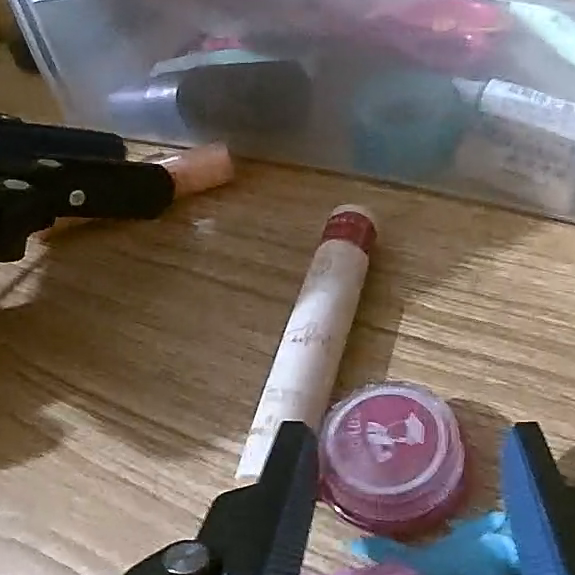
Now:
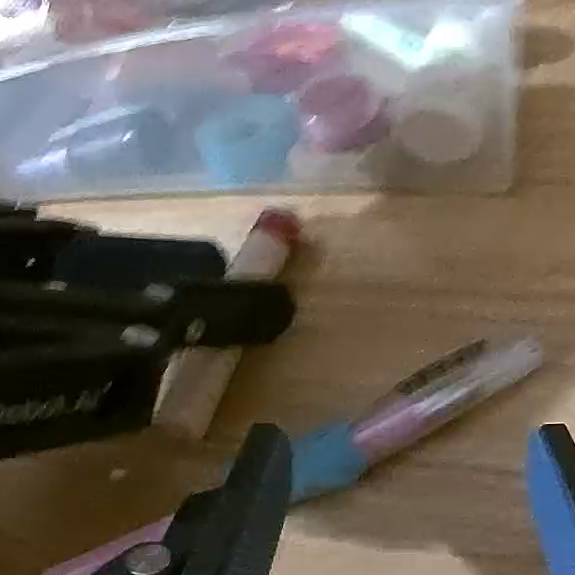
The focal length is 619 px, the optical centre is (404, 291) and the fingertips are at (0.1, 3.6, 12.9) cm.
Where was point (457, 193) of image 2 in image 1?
out of view
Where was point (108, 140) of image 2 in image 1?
[232, 87]
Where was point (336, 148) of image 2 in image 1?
[510, 156]
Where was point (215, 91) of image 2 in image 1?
[363, 56]
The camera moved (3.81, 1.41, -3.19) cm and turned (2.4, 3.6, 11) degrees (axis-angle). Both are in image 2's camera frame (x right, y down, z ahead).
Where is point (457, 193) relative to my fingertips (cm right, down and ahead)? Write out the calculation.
Same point in image 1: out of view, so can't triangulate
Depth ≈ 21.1 cm
Right of the camera = (x − centre x) × depth ÷ focal length = (457 − 404) × 21.1 ÷ 619 = 1.8 cm
Down from the camera = (y − centre y) × depth ÷ focal length = (193 − 291) × 21.1 ÷ 619 = -3.3 cm
From the fingertips = (right, down, depth) − fingertips = (1.8, -3.3, 21.1) − (0.1, 3.6, 12.9) = (1.7, -6.9, 8.2) cm
Between the fingers? no
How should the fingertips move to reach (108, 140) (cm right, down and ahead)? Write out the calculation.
Same point in image 1: (232, 87)
Lens distortion: too large to triangulate
Depth ≈ 21.9 cm
Right of the camera ≈ -11.7 cm
Down from the camera ≈ -5.9 cm
From the fingertips = (right, down, depth) − fingertips = (-11.7, -5.9, 21.9) − (0.1, 3.6, 12.9) = (-11.8, -9.5, 9.0) cm
Between the fingers? no
